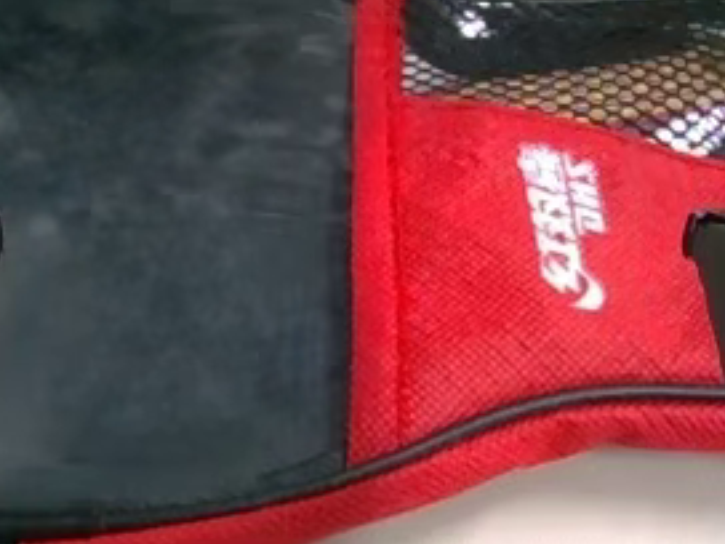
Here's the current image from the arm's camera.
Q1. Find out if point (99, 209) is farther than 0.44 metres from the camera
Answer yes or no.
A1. No

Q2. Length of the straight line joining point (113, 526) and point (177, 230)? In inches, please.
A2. About 2.6 inches

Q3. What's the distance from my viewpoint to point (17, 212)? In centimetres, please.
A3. About 21.6 centimetres

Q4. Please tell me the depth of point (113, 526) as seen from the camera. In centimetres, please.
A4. About 17.5 centimetres

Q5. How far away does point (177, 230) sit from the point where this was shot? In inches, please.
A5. About 8.6 inches

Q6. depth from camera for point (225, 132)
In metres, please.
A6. About 0.231 metres

